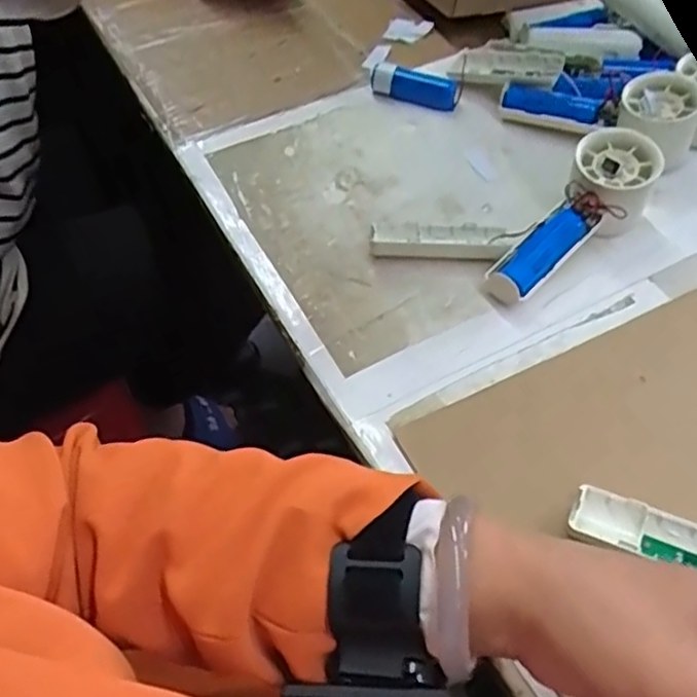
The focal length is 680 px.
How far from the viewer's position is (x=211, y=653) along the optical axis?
0.876 ft

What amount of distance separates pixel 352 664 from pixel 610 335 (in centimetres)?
28.2

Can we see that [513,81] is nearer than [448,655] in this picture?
No

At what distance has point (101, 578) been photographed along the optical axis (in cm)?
28.2

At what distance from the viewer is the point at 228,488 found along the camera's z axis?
0.919 feet

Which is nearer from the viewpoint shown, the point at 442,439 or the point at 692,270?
the point at 442,439

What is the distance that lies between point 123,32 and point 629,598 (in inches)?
25.26

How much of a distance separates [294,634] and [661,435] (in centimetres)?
25.0

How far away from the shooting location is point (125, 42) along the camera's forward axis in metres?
0.64

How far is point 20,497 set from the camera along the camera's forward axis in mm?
278

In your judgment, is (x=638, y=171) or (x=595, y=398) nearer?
(x=595, y=398)

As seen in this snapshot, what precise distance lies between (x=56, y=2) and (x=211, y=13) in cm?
32.9

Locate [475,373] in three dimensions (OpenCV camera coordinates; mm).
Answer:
(79, 16, 427)

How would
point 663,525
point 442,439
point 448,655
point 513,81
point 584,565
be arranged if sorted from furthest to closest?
point 513,81 > point 442,439 > point 663,525 > point 448,655 > point 584,565

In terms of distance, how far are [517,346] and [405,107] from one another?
26.6cm

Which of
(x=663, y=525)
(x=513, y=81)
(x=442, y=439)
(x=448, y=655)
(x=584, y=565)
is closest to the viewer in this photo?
(x=584, y=565)

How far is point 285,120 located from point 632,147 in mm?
274

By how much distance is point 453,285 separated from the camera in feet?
1.55

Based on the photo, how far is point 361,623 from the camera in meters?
0.26

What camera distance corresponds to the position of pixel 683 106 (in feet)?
1.70

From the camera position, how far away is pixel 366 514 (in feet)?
0.89

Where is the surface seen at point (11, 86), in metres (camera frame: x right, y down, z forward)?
(-0.263, -0.204, 0.534)

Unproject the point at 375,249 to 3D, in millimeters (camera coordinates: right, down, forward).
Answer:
(19, -69, 473)
